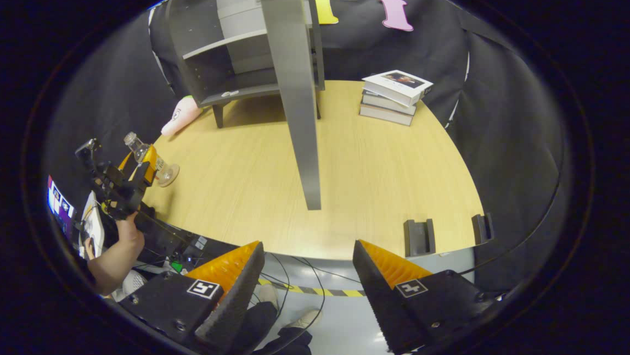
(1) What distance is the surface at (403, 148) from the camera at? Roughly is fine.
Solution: ~38cm
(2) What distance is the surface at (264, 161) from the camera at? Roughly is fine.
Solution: ~38cm
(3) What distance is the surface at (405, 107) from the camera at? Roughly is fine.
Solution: ~41cm
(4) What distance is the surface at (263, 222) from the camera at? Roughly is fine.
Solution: ~29cm
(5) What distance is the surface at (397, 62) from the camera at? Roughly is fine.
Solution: ~64cm
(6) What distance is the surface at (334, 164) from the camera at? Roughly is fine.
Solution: ~36cm
